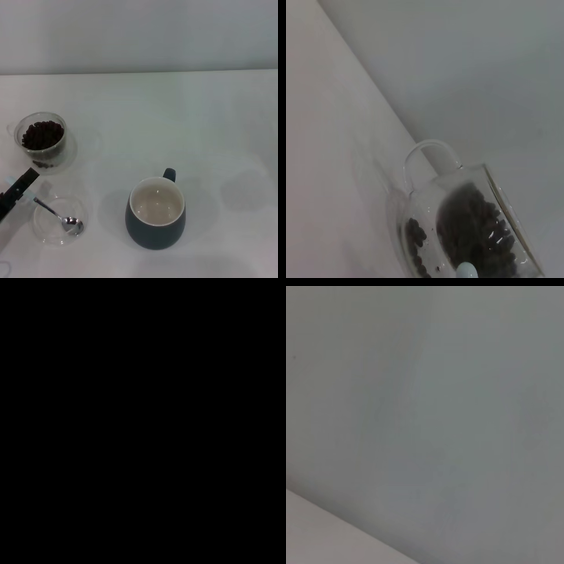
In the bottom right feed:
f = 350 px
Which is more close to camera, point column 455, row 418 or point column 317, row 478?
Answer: Point column 455, row 418
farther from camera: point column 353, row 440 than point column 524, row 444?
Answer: Yes
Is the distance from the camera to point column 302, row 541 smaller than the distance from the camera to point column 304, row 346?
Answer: Yes
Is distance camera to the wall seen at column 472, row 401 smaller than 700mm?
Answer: Yes
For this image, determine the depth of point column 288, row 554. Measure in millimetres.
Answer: 350mm
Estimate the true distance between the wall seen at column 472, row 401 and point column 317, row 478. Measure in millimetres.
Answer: 232mm
